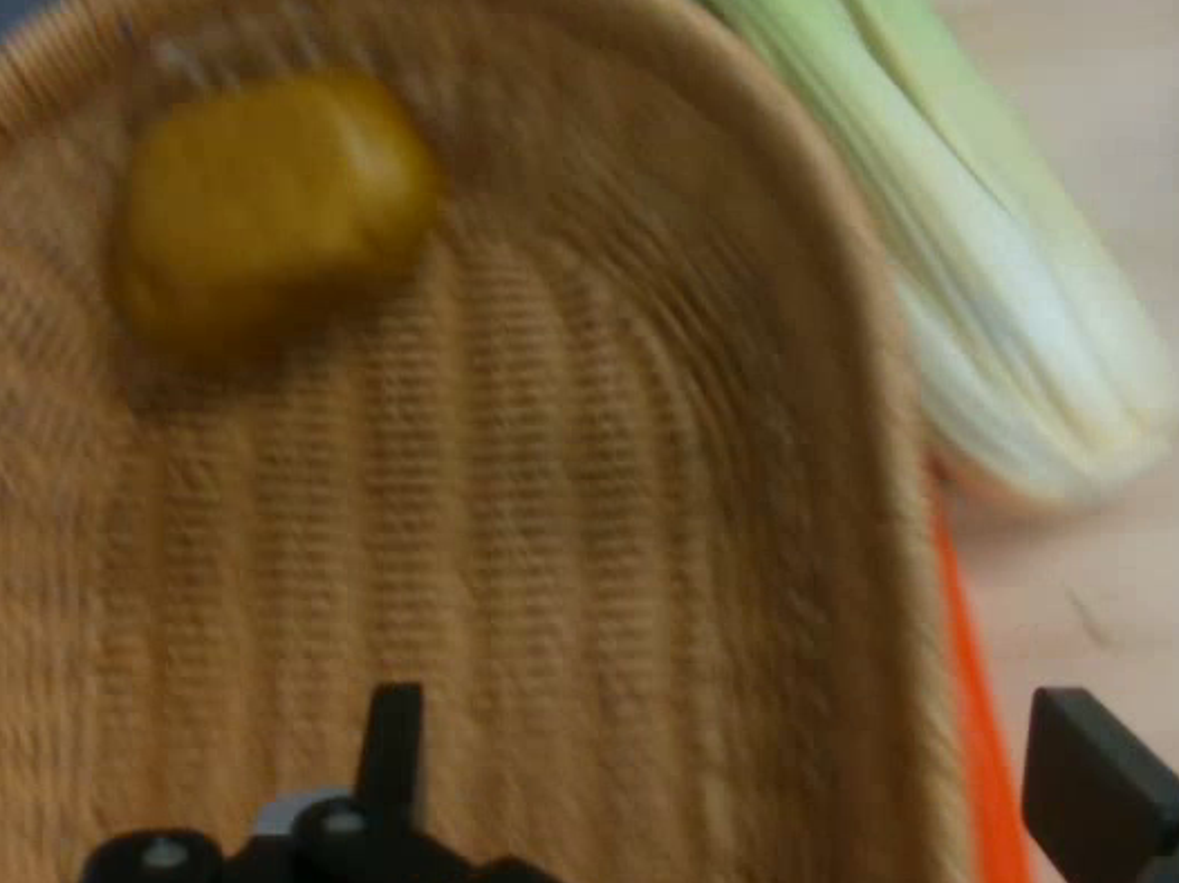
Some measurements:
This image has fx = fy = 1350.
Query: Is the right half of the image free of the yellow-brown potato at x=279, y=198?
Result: Yes
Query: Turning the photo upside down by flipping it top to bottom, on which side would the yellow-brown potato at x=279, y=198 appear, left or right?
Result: Left
